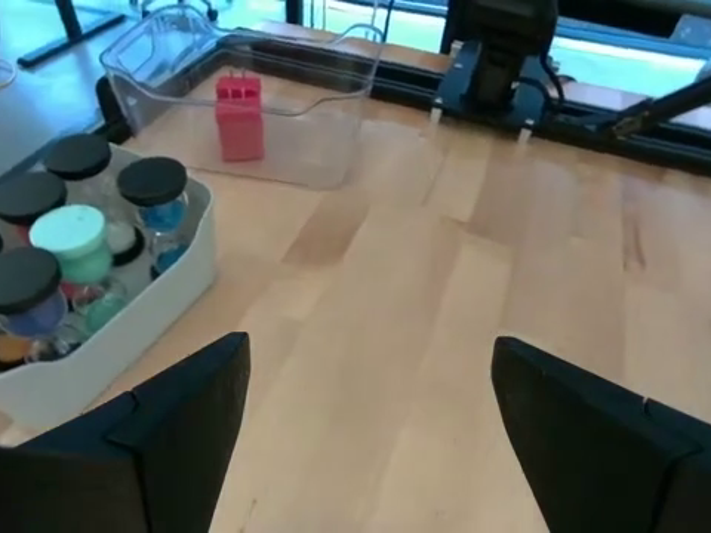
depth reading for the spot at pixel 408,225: 462mm.
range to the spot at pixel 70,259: 280mm.
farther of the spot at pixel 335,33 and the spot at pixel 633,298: The spot at pixel 335,33.
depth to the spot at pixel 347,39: 688mm.
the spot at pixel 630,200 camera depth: 517mm.
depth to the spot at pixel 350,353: 359mm.
